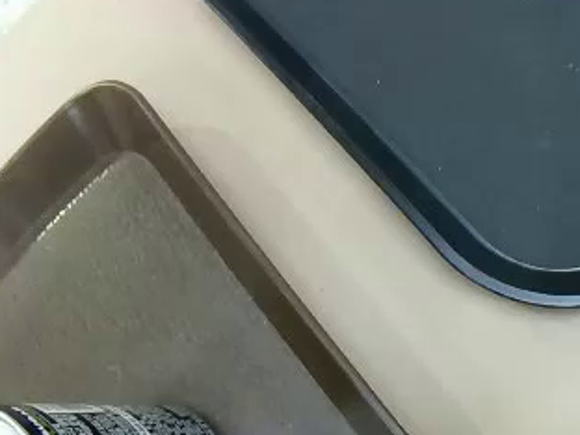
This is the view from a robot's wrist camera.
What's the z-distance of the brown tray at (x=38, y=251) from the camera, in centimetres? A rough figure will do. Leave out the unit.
29
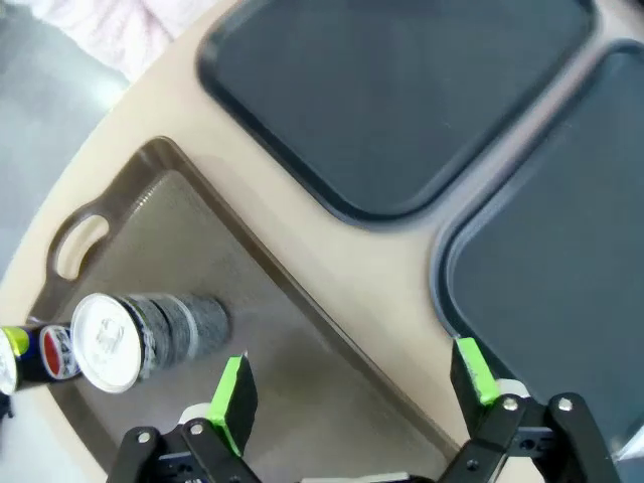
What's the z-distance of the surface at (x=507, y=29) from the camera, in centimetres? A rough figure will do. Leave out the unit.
24
